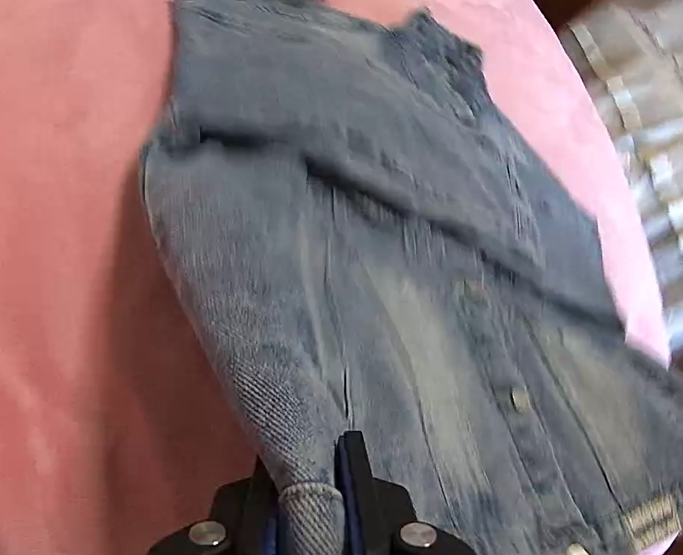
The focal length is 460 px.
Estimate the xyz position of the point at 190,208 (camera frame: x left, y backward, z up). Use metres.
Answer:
(0.076, -0.224, 0.036)

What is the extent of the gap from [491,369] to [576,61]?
180.7 cm

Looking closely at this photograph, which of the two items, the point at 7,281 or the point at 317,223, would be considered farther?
the point at 317,223

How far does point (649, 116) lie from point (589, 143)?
77.5 cm

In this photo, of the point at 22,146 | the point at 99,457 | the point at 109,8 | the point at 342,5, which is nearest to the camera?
the point at 99,457

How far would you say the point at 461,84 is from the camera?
0.516m

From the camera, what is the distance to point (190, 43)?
0.317m

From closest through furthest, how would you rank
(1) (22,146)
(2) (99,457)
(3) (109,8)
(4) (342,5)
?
1. (2) (99,457)
2. (1) (22,146)
3. (3) (109,8)
4. (4) (342,5)

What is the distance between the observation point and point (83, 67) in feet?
0.862

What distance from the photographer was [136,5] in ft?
1.044

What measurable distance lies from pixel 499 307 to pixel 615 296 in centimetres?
30.9

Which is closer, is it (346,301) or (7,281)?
(7,281)

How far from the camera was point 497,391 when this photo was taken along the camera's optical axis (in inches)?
12.77

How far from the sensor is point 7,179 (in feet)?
0.658

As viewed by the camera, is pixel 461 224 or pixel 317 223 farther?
pixel 461 224

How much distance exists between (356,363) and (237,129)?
0.568 ft

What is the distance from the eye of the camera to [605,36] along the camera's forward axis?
1.480 metres

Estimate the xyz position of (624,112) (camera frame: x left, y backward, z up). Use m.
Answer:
(-0.976, -1.303, 0.593)

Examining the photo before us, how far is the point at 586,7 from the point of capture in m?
2.233

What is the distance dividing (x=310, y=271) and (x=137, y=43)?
229 millimetres

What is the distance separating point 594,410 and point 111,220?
0.419m

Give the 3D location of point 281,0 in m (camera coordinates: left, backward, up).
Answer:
(0.053, -0.401, 0.281)

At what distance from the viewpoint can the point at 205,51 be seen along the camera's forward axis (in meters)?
0.320
